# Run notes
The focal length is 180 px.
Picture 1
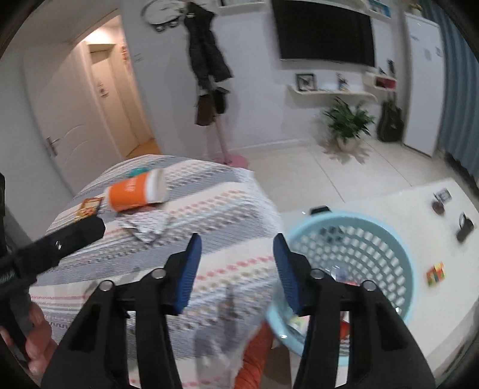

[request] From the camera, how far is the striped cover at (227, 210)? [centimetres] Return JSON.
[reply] {"estimate_cm": 27.1}
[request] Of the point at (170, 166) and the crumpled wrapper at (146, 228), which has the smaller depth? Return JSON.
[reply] {"estimate": "crumpled wrapper at (146, 228)"}
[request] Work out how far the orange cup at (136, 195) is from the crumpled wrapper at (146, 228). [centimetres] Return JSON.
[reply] {"estimate_cm": 6.3}
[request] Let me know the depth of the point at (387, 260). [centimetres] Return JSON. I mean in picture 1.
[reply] {"estimate_cm": 25.1}
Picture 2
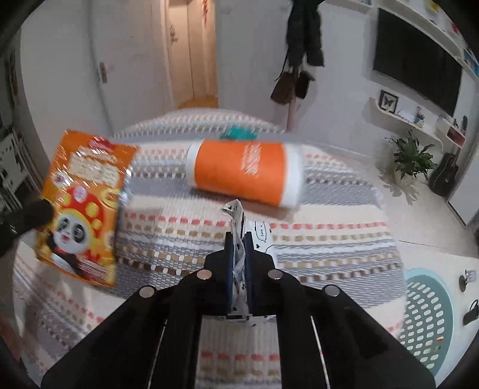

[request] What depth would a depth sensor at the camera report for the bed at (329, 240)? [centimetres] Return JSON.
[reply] {"estimate_cm": 16.7}
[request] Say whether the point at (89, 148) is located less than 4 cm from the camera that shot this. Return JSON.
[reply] {"estimate": false}
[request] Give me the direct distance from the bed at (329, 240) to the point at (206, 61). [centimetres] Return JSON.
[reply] {"estimate_cm": 333.9}
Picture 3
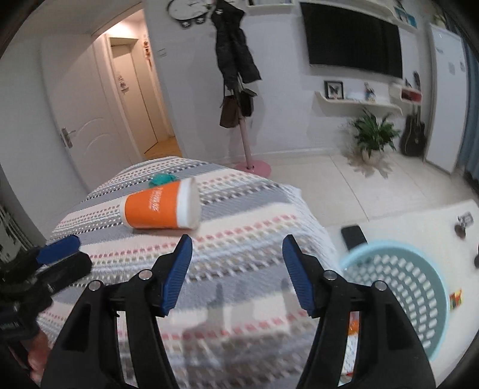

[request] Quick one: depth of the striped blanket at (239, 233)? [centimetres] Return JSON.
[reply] {"estimate_cm": 23.1}
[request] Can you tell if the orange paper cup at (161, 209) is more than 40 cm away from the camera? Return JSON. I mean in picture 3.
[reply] {"estimate": false}
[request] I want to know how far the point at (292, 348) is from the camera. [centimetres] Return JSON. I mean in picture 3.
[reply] {"estimate_cm": 11.6}
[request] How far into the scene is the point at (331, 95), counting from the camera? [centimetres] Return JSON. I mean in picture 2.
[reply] {"estimate_cm": 125.3}
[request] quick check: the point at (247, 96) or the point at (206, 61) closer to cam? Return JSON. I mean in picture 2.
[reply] {"estimate": "point at (247, 96)"}
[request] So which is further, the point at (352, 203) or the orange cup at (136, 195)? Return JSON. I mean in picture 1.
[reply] {"estimate": "point at (352, 203)"}
